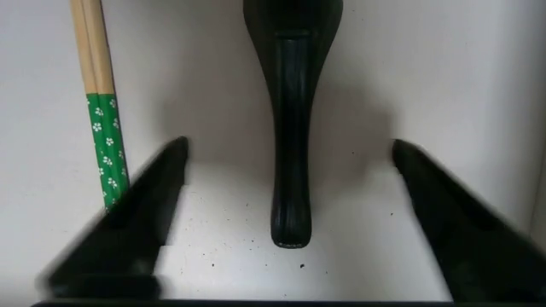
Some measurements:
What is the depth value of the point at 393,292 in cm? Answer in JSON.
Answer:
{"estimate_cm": 16.8}
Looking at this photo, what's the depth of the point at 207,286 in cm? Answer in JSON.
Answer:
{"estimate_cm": 17.5}
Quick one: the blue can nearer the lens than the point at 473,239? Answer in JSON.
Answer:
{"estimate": null}
